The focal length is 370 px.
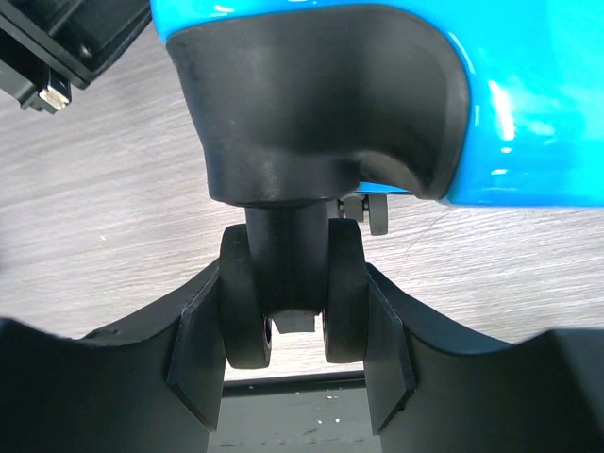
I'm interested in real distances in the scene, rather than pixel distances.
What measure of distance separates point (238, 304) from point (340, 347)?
3.5 centimetres

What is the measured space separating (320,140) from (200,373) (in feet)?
0.228

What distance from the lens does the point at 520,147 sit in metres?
0.074

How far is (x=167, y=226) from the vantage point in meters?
0.357

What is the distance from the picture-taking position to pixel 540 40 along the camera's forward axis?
69 mm

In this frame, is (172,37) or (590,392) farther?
(172,37)

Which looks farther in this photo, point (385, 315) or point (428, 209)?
point (428, 209)

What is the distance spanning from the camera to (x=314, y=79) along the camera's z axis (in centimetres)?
7.7

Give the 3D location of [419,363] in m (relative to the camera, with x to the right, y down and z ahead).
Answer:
(0.023, 0.028, 0.074)

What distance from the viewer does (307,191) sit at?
0.089 meters

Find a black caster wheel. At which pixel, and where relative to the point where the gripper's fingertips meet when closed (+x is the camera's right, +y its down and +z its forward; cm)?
(247, 302), offset (-1.4, 0.5, -3.7)

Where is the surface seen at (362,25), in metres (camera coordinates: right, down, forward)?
(0.012, -0.040, 0.073)

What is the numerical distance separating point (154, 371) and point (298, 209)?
51 millimetres

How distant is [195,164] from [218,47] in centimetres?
27.4

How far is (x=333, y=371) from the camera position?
14.51 inches

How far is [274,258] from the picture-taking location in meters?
0.106

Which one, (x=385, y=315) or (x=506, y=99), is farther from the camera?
(x=385, y=315)

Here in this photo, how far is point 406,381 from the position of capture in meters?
0.080
